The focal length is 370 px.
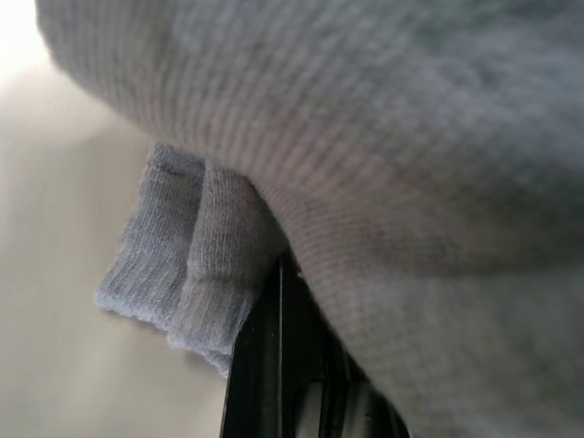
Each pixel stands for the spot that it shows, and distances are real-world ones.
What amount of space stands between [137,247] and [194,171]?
2.4 cm

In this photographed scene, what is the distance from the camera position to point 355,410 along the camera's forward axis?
2.31 inches

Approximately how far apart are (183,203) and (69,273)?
3.2cm

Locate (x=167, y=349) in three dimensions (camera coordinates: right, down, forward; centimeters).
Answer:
(-3.0, 3.1, 8.8)

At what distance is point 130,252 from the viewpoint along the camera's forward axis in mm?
91

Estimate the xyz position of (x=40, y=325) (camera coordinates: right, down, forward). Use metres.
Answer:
(-0.059, 0.025, 0.085)

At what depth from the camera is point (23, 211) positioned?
0.299ft

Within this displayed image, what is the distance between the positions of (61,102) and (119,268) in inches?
2.09

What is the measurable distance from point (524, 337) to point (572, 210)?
19mm

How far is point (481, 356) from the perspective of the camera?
52mm

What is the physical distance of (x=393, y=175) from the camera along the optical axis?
2.21 inches

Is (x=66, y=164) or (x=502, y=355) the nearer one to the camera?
(x=502, y=355)

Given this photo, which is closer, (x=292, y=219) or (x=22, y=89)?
(x=292, y=219)

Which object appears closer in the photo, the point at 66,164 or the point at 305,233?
the point at 305,233

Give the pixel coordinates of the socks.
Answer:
(364,171)

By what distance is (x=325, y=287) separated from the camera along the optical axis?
63 millimetres

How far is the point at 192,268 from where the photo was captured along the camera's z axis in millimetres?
86

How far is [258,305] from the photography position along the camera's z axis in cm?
6.9
